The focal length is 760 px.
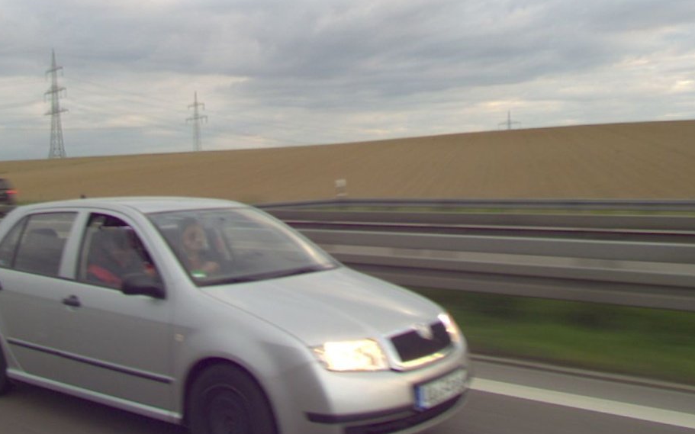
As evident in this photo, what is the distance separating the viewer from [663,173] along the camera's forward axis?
210ft

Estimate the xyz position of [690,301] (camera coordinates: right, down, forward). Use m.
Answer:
(2.77, 0.66, 6.63)

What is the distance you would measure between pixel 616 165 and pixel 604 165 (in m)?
1.12

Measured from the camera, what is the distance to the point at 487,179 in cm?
6744

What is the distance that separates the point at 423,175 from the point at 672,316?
226ft

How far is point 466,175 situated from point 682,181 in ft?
65.4

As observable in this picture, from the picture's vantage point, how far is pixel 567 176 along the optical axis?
65947mm

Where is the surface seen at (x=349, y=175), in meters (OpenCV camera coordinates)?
(0.05, -4.29, 80.31)

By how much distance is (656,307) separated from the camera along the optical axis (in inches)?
280

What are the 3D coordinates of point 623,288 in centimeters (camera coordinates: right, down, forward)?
(235, 58, 691)

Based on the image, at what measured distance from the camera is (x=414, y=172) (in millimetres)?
78626

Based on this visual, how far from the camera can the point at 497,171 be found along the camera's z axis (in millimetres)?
73668

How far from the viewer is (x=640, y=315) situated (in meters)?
7.35

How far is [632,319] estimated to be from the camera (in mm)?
7336

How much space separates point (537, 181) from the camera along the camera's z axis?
63209 millimetres
